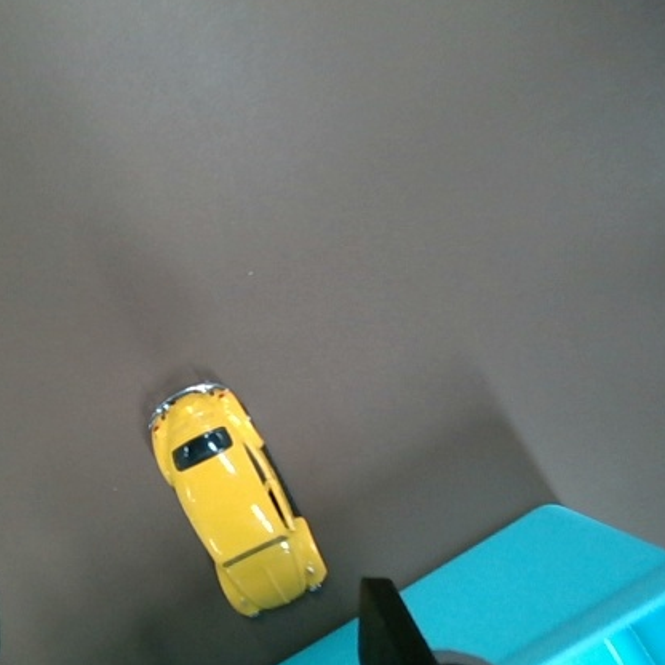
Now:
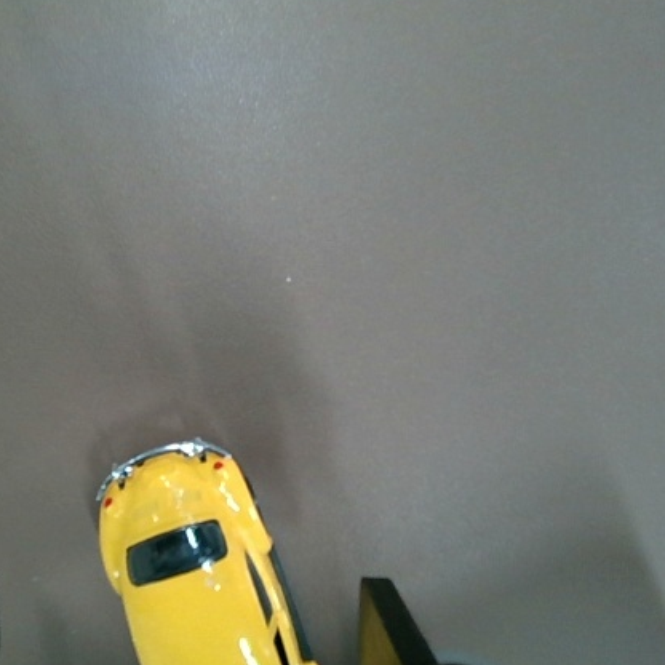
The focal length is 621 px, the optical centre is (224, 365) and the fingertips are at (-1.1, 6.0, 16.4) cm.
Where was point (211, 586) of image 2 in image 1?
[225, 465]
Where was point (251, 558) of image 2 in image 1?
[249, 448]
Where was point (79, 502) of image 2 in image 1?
[137, 434]
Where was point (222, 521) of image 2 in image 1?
[228, 427]
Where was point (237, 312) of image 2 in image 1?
[220, 299]
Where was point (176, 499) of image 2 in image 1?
[198, 418]
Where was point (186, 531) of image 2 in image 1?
[206, 436]
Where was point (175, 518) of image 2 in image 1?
[198, 429]
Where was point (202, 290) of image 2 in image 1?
[196, 288]
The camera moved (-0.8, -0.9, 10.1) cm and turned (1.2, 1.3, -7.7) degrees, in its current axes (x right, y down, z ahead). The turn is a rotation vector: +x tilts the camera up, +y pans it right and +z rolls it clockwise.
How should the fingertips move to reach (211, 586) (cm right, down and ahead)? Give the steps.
Match in image 1: (225, 465)
Lens distortion: small
With the camera's turn undone = (225, 465) rotated by (-1.2, -1.3, 7.7) degrees = (197, 477)
Disparity in y = 477 - 586 = -109 px
Pixels from centre = 477 - 365 = 112 px
Depth = (focal length * move down - pixels from centre * move ahead) / disparity = (621 * (-0.9) - 112 * 10.1) / (-109) = (-558.9 - 1131.2) / (-109) = -1690.1 / (-109) = 15.5 cm
Right of the camera = (x - centre x) * depth / focal length = (211 - 224) * 15.5 / 621 = -0.3 cm
Down from the camera = (y - centre y) * depth / focal length = (586 - 365) * 15.5 / 621 = 5.5 cm
From the fingertips = (right, down, depth) - fingertips = (-0.3, 5.5, 15.5) - (-1.1, 6.0, 16.4) = (0.8, -0.5, -0.9) cm
Between the fingers? yes
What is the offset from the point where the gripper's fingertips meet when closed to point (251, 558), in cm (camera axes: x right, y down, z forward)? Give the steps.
Match in image 1: (249, 448)
Lens distortion: small
With the camera's turn undone = (249, 448) rotated by (-1.2, -1.3, 7.7) degrees = (223, 463)
Disparity in y = 463 - 558 = -95 px
Pixels from centre = 463 - 365 = 98 px
Depth = (focal length * move down - pixels from centre * move ahead) / disparity = (621 * (-0.9) - 98 * 10.1) / (-95) = (-558.9 - 989.8) / (-95) = -1548.7 / (-95) = 16.3 cm
Right of the camera = (x - centre x) * depth / focal length = (251 - 224) * 16.3 / 621 = 0.7 cm
Down from the camera = (y - centre y) * depth / focal length = (558 - 365) * 16.3 / 621 = 5.1 cm
From the fingertips = (right, down, depth) - fingertips = (0.7, 5.1, 16.3) - (-1.1, 6.0, 16.4) = (1.8, -0.9, -0.1) cm
Between the fingers? yes
